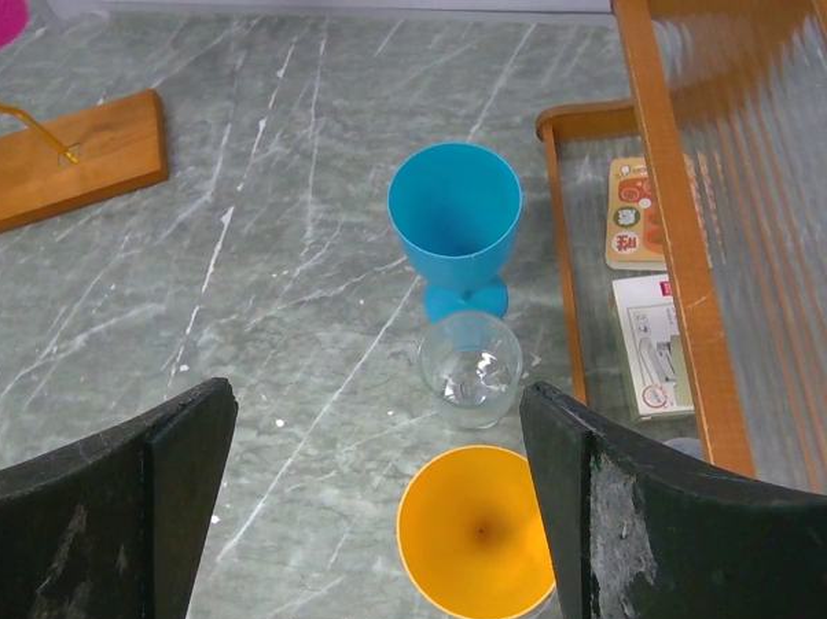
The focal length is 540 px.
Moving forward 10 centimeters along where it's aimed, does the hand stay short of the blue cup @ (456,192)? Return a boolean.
True
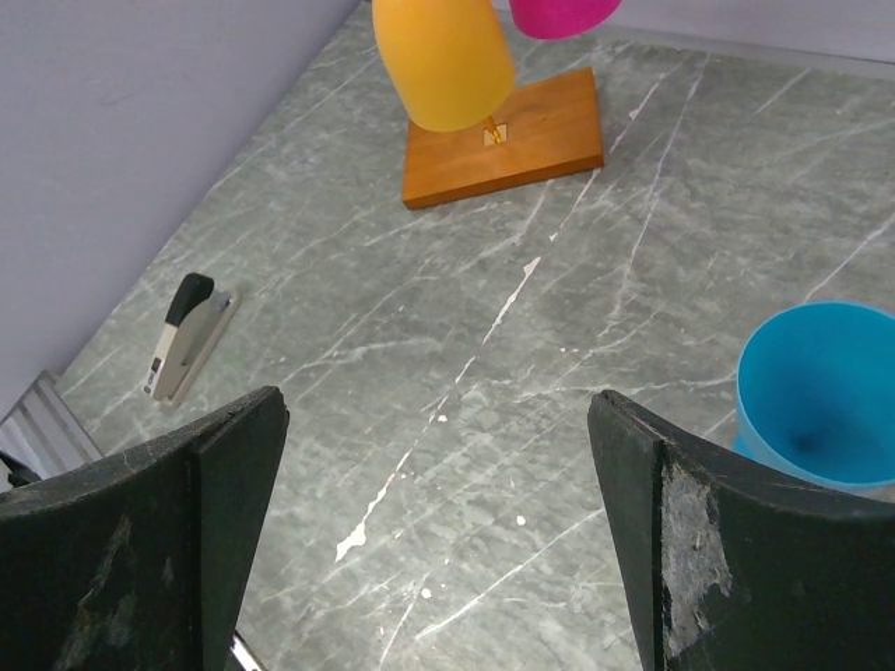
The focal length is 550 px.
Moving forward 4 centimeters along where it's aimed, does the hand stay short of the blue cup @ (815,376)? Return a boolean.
True
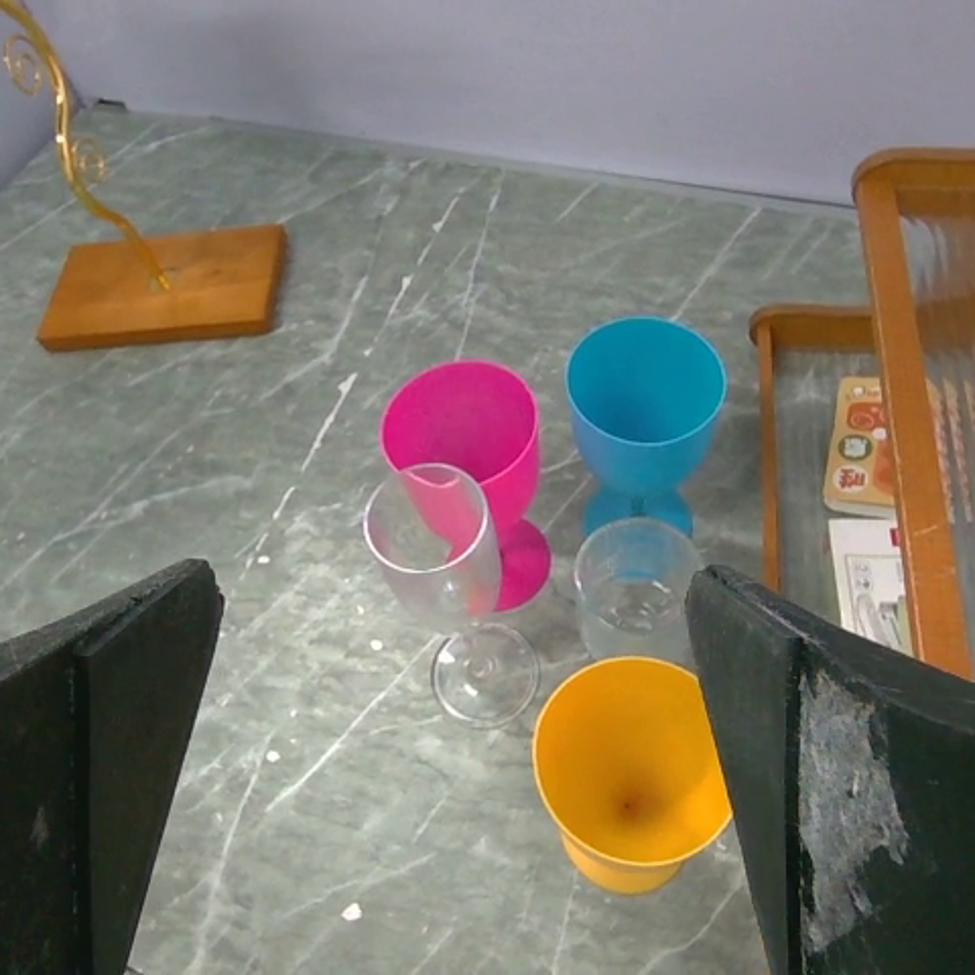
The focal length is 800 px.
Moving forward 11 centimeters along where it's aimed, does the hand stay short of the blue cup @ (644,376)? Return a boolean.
True
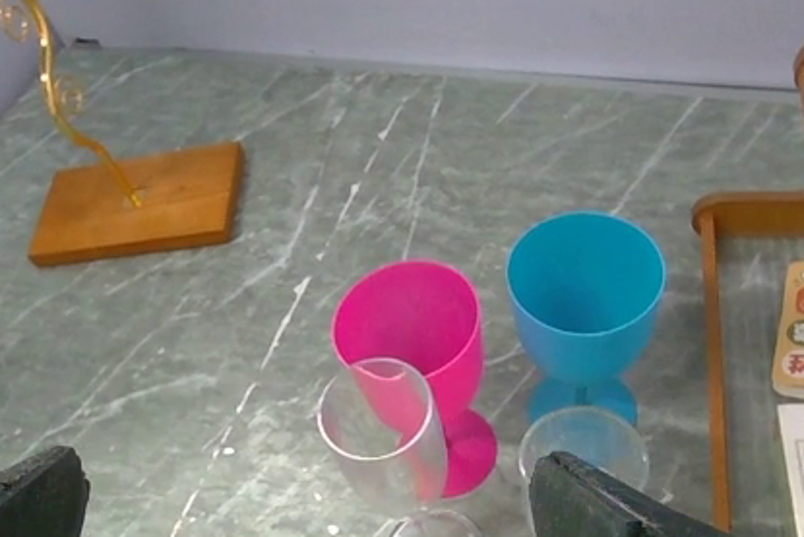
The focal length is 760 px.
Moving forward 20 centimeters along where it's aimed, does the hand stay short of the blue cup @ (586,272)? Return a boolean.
True
